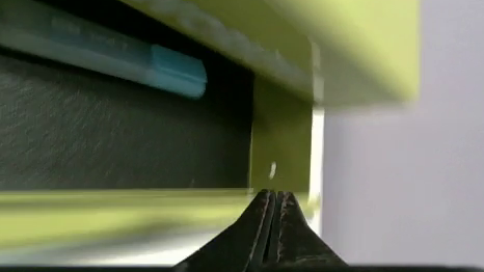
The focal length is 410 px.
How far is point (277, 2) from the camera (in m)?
0.143
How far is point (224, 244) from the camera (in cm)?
9.3
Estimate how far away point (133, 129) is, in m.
0.223
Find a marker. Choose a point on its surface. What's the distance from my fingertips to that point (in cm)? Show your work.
Where the fingertips would meet: at (276, 200), depth ≈ 14.9 cm
Marker: at (19, 23), depth ≈ 16.0 cm
Ahead = object depth − fingertip depth = 16.0 − 14.9 = 1.1 cm
Right of the fingertips ≈ -10.3 cm
Down from the fingertips ≈ -6.9 cm
Total distance = √(ahead² + right² + down²) = √(1.1² + (-10.3)² + (-6.9)²) = 12.4 cm
